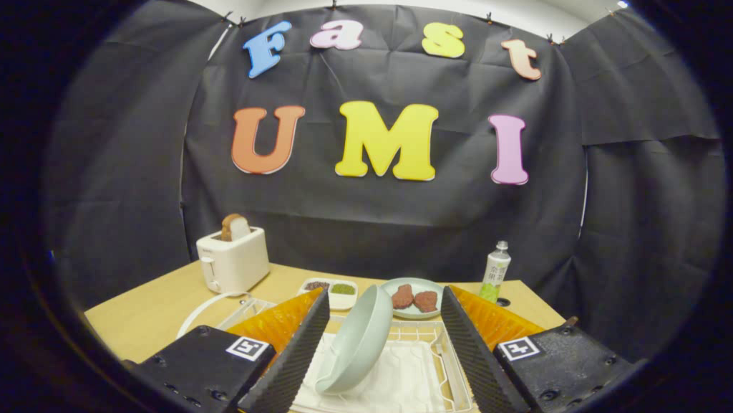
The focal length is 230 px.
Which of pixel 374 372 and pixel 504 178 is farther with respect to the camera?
pixel 504 178

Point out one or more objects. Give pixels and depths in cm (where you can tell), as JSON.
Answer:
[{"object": "clear plastic bottle", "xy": [495, 272]}, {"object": "small white divided dish", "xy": [331, 289]}, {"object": "white wire dish rack", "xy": [450, 375]}, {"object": "white toaster", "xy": [234, 261], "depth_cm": 49.6}, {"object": "white tray liner", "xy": [395, 381]}, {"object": "pale green round plate", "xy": [356, 345]}]

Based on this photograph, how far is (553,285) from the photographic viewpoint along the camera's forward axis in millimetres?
719

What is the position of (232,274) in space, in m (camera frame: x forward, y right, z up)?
(0.488, -0.343, -0.199)

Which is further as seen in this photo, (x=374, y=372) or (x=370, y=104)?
(x=370, y=104)

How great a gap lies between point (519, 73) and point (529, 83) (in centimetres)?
6.7

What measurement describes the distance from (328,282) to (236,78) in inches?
41.11

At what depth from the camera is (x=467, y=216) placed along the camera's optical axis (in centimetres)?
76.0

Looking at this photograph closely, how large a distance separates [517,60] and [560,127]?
40.3 centimetres

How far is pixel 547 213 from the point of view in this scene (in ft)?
2.338

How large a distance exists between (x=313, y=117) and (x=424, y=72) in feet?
1.558

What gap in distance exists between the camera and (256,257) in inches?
23.95

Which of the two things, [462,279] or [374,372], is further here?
[462,279]

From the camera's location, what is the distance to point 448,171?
759mm

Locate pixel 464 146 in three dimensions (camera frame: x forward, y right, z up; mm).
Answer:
(744, 345, 245)

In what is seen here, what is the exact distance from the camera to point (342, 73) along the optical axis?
0.749m

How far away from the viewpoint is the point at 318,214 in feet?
2.695

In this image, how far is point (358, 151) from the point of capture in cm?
79.0
